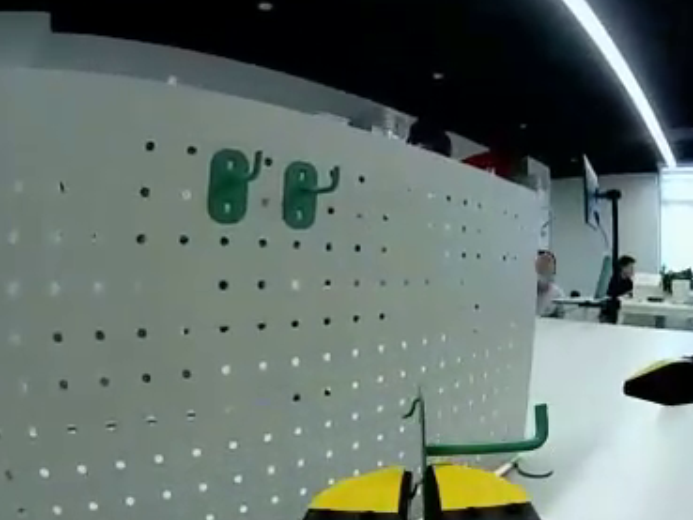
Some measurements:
how far past the pegboard @ 87,368 is the surface at 329,438, depth-wise
[mm] Reply in plain English.

That's about 98 mm.

What's the depth to the surface at 528,466? [mm] Reply in plain English.

The surface at 528,466 sits about 443 mm away.

i need the depth for the surface at 434,209
[mm] Reply in plain English.

344 mm, roughly.

Give me the range from the camera to the surface at 395,175. [mm] Reply in plain English.

Approximately 314 mm.

Estimate the real-world distance between the pegboard @ 87,368 and the surface at 682,509. [mm] Reply in plain English.

Just about 564 mm.

